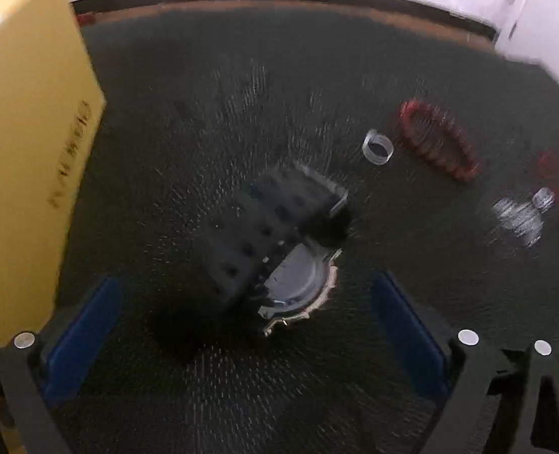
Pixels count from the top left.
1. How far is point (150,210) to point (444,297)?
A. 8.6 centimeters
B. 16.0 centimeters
B.
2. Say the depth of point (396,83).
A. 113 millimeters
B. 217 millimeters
B.
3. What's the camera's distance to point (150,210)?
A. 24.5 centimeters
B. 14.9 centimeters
B.
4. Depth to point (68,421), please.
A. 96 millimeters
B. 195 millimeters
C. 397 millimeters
A.
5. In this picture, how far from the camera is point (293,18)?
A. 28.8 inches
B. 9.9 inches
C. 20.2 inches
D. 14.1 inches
B.
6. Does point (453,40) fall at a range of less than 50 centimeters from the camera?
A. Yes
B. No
A.
